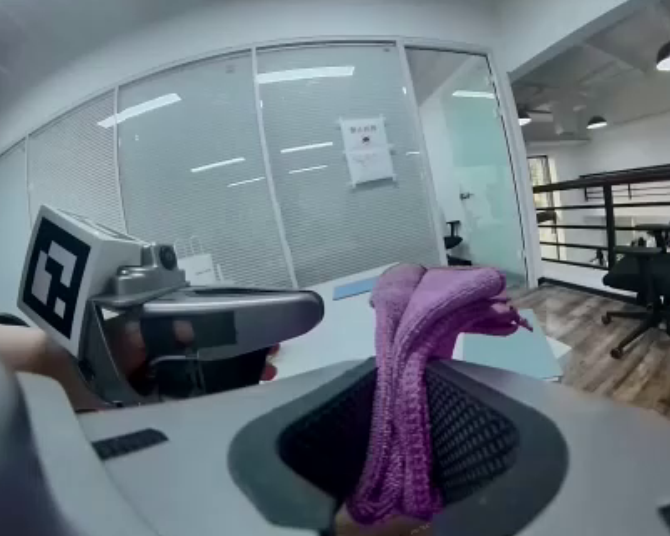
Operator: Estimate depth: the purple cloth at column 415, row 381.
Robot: 92 mm.
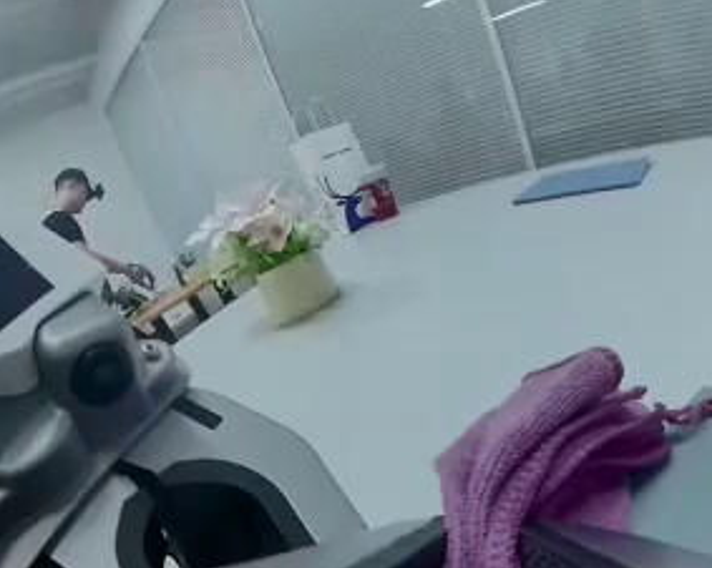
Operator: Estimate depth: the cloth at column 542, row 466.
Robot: 89 mm.
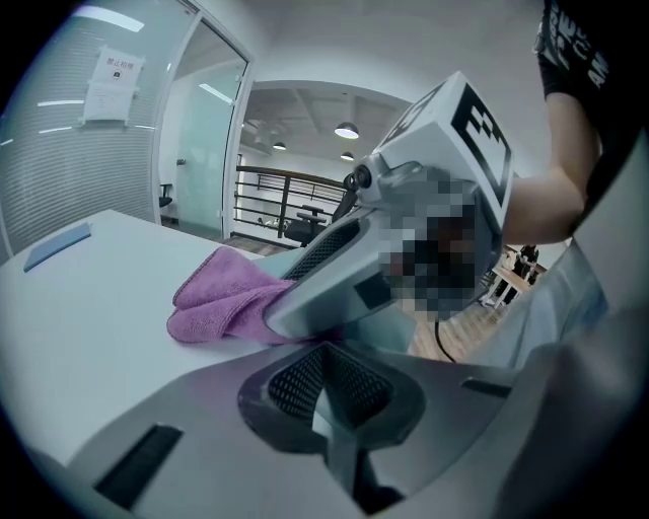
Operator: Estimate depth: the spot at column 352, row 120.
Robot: 3679 mm.
